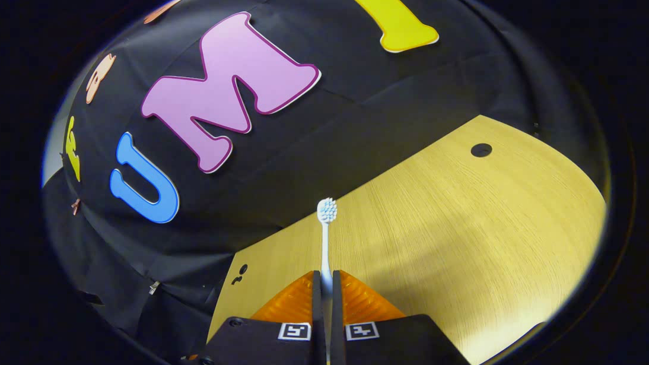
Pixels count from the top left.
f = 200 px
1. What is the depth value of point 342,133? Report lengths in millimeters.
About 392 millimeters from the camera.
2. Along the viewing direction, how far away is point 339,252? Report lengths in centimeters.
About 38 centimeters.
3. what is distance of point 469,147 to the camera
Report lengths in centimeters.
I'd say 33 centimeters.
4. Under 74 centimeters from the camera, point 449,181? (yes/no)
yes
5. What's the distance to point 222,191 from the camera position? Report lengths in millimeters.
Looks like 456 millimeters.
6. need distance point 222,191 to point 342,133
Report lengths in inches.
Best guess: 14 inches.
